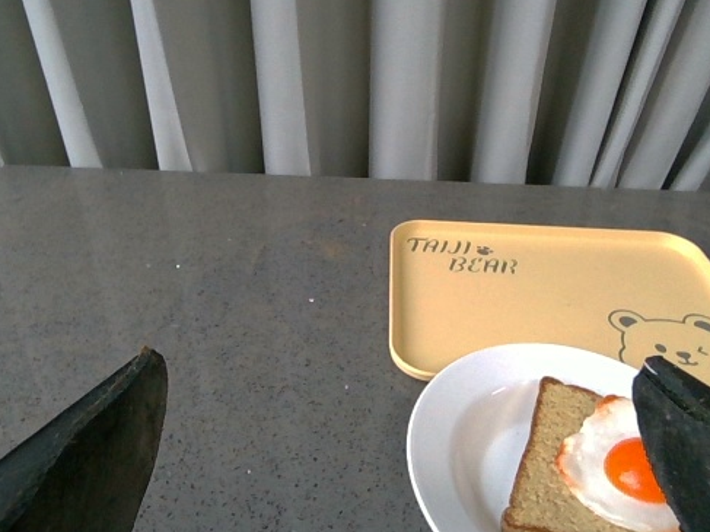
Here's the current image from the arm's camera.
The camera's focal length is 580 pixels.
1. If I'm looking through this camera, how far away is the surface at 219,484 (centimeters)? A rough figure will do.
Roughly 36cm.
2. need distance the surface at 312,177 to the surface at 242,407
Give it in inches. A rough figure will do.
Roughly 15in.
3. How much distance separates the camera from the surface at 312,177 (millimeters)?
Roughly 727mm.
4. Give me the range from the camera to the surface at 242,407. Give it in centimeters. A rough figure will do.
Roughly 41cm.
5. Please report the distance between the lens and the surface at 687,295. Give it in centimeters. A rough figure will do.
Roughly 53cm.
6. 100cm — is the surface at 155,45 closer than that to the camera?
Yes.
